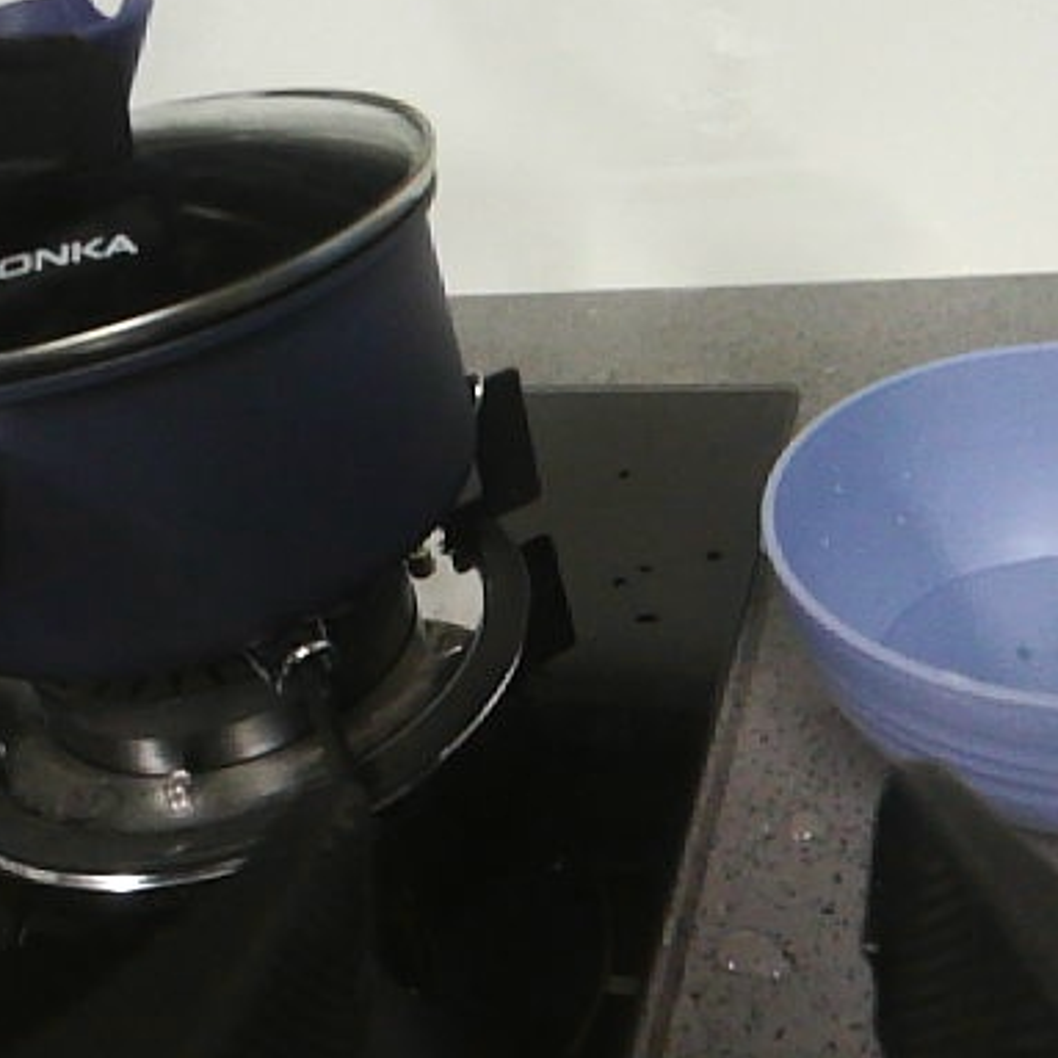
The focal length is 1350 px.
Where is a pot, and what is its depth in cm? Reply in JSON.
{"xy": [125, 412], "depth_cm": 27.9}
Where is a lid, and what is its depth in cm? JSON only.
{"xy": [117, 255], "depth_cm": 29.3}
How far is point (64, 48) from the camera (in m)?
0.301
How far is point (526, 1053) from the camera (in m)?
0.289
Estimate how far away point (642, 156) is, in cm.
58.5
